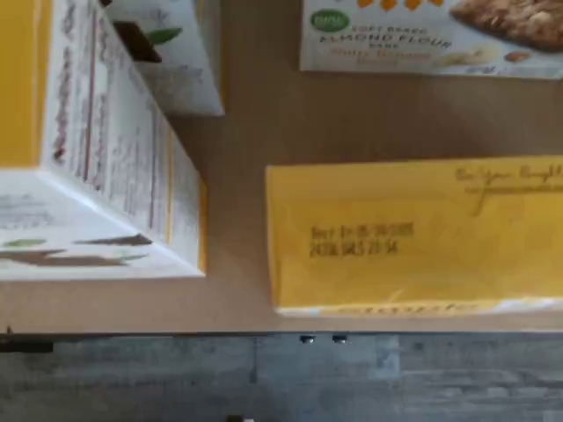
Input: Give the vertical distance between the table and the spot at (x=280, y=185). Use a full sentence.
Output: The spot at (x=280, y=185) is 138 mm above the table.
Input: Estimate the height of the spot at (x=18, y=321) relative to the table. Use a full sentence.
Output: Relative to the table, the height of the spot at (x=18, y=321) is 0 mm.
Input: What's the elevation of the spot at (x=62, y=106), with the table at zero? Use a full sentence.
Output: The spot at (x=62, y=106) is 190 mm above the table.
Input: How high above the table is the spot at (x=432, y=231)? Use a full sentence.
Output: Measured up from the table, the spot at (x=432, y=231) is at 138 mm.
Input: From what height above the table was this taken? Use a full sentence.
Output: The lens's height over the table is 295 mm.
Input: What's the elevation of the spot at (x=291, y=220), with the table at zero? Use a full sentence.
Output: Relative to the table, the height of the spot at (x=291, y=220) is 139 mm.
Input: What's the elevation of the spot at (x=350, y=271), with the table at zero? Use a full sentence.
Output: The spot at (x=350, y=271) is 138 mm above the table.
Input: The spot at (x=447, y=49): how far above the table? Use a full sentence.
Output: Relative to the table, the height of the spot at (x=447, y=49) is 29 mm.
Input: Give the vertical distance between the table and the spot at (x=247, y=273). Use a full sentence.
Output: Measured up from the table, the spot at (x=247, y=273) is at 0 mm.
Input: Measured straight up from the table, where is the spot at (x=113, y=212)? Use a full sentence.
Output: The spot at (x=113, y=212) is 156 mm above the table.
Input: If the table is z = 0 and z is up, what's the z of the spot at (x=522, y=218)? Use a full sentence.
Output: The spot at (x=522, y=218) is 137 mm above the table.
